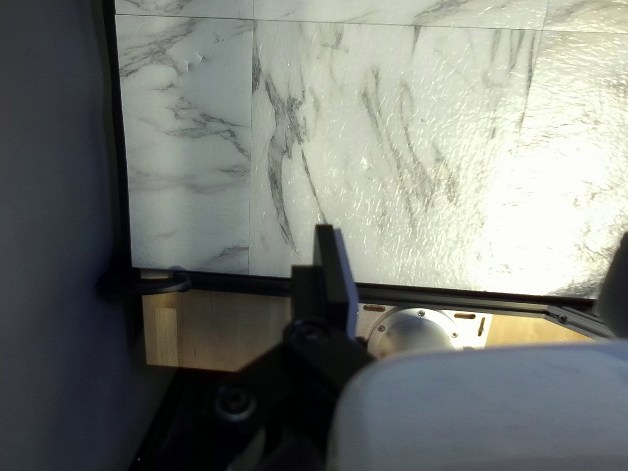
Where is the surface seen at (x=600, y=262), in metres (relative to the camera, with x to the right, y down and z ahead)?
(0.351, 0.033, 0.611)

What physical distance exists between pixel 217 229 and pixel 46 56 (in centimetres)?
26.7

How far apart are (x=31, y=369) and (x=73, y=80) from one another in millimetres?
304

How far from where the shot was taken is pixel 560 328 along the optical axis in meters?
0.624

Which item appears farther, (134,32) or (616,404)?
(134,32)

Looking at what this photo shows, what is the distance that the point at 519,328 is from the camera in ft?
2.078

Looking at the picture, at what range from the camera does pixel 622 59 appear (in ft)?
1.746

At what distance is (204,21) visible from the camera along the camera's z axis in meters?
0.518

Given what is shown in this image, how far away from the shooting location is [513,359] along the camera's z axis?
0.078 metres

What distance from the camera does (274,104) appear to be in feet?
1.797

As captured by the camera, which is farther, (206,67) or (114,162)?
(114,162)

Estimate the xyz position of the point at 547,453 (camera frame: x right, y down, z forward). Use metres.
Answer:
(0.030, 0.028, 0.063)

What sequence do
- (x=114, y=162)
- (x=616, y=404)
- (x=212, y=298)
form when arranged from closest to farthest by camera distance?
(x=616, y=404), (x=114, y=162), (x=212, y=298)

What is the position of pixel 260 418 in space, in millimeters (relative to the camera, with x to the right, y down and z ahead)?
(-10, 35, 89)

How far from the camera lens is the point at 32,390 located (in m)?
0.460

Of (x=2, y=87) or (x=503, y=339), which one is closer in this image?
(x=2, y=87)

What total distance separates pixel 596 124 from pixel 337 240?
1.757ft

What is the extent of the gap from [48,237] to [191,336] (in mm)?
262

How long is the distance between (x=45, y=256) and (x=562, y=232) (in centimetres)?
59.1

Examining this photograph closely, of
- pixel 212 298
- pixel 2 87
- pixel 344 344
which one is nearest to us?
pixel 344 344

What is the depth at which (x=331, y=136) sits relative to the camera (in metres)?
0.560

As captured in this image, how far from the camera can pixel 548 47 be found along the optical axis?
528 millimetres

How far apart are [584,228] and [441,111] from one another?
228 millimetres
